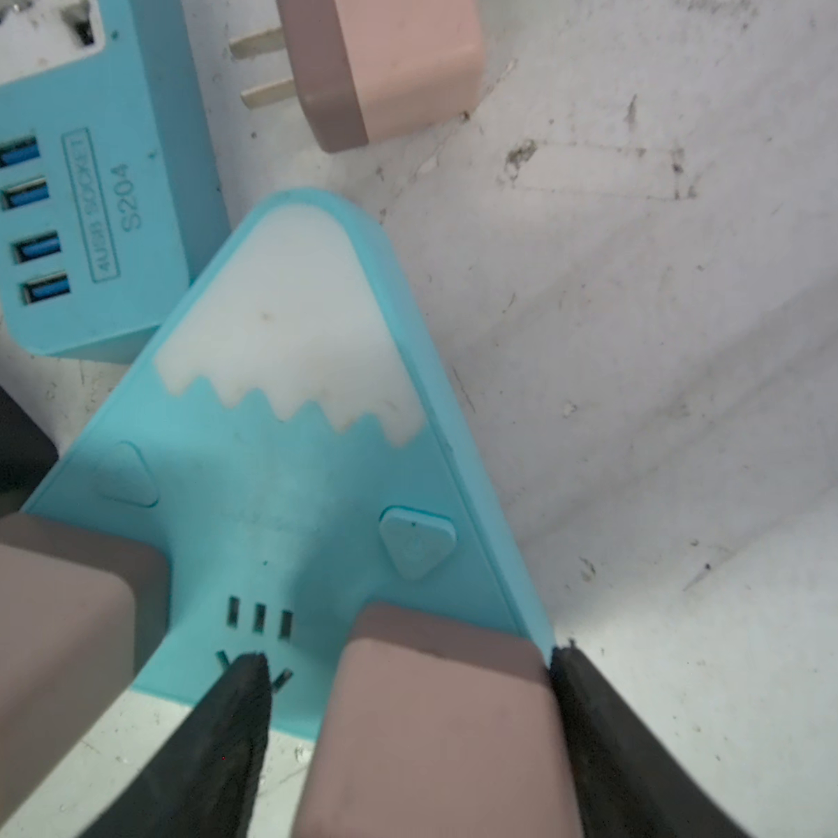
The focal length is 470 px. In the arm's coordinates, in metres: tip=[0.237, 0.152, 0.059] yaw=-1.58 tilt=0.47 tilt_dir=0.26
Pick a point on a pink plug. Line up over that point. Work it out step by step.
Pink plug: pixel (437, 725)
Where the gripper would land: (398, 673)
Offset right in the image ≈ 0.008 m
Offset up in the image ≈ 0.001 m
Image right, in the arm's axes = (cos(yaw), sin(yaw)) = (cos(-1.58), sin(-1.58)) = (-0.009, -1.000)
Image up, in the arm's axes = (-sin(yaw), cos(yaw)) = (1.000, -0.009)
Move = offset right × image right + offset up × image up = 0.008 × (-0.009, -1.000) + 0.001 × (1.000, -0.009) = (0.001, -0.008) m
New position = tip + move = (0.237, 0.152) + (0.001, -0.008) = (0.238, 0.144) m
Length of the move = √(0.001² + (-0.008)²) = 0.008 m
Lined up to begin with (within 0.02 m)? 0.008 < 0.02, so yes
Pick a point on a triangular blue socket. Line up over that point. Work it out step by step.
Triangular blue socket: pixel (294, 463)
Where the gripper would land: (398, 673)
Offset right in the image ≈ -0.021 m
Offset up in the image ≈ 0.040 m
Image right, in the arm's axes = (cos(yaw), sin(yaw)) = (cos(-1.58), sin(-1.58)) = (-0.009, -1.000)
Image up, in the arm's axes = (-sin(yaw), cos(yaw)) = (1.000, -0.009)
Move = offset right × image right + offset up × image up = -0.021 × (-0.009, -1.000) + 0.040 × (1.000, -0.009) = (0.040, 0.021) m
New position = tip + move = (0.237, 0.152) + (0.040, 0.021) = (0.277, 0.173) m
Length of the move = √(0.040² + 0.021²) = 0.045 m
Lined up to begin with (within 0.02 m)? 0.045 ≥ 0.02, so no
